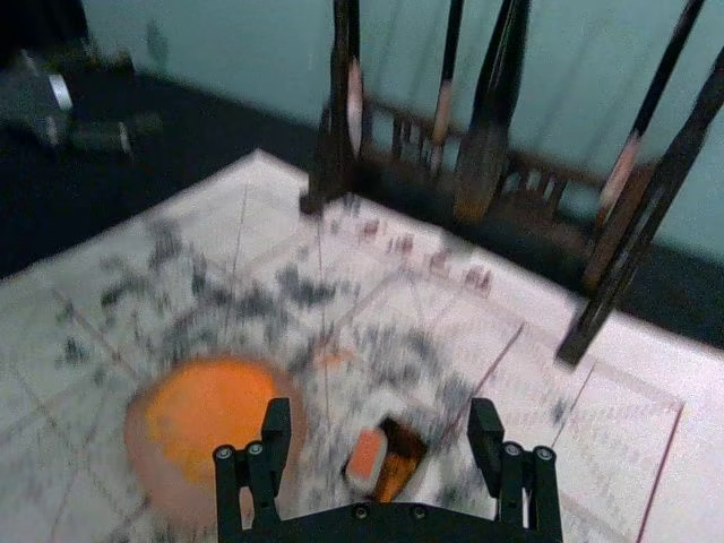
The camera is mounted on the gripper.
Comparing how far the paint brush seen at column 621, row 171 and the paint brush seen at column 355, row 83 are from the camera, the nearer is the paint brush seen at column 621, row 171.
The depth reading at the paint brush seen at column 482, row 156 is 279 mm.
